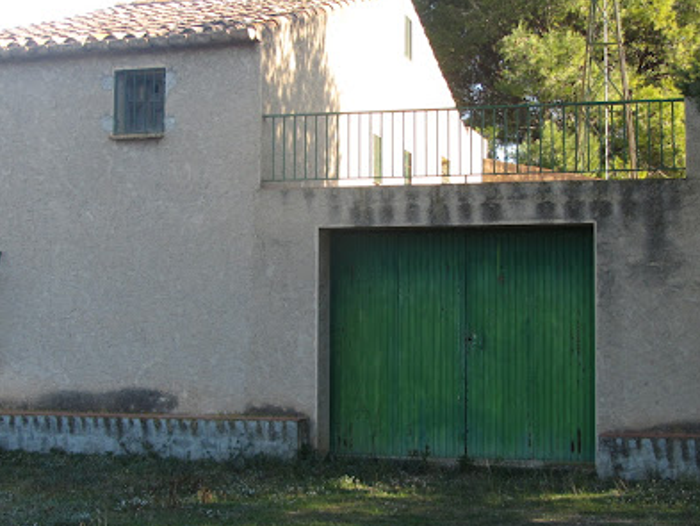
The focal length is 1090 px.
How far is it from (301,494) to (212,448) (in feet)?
6.90

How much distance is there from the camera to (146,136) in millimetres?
12185

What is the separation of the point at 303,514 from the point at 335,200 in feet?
12.5

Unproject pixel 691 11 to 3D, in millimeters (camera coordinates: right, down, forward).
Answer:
(8326, -6112, 26121)

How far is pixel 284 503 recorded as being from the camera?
934cm

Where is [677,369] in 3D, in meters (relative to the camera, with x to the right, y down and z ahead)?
(3.15, 1.03, 10.45)

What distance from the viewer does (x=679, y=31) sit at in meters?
25.7

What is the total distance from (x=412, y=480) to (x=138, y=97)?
5.35 metres

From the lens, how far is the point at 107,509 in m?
8.96

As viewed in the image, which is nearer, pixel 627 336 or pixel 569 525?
pixel 569 525

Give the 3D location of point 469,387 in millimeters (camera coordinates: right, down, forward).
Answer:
(1284, 1338, 11717)

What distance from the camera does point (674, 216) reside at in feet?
34.4

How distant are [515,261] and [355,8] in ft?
18.1

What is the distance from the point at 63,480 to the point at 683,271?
20.6 ft

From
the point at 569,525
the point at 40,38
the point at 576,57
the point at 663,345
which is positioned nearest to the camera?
the point at 569,525

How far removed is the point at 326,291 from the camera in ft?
39.5

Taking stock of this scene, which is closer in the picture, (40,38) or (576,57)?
(40,38)

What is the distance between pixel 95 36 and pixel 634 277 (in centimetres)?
654

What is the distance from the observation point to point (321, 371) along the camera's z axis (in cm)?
1175

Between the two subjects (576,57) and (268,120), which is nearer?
(268,120)

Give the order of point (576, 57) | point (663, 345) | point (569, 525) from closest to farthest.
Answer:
1. point (569, 525)
2. point (663, 345)
3. point (576, 57)

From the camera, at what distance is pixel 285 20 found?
12544 mm

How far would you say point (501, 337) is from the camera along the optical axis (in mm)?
11660
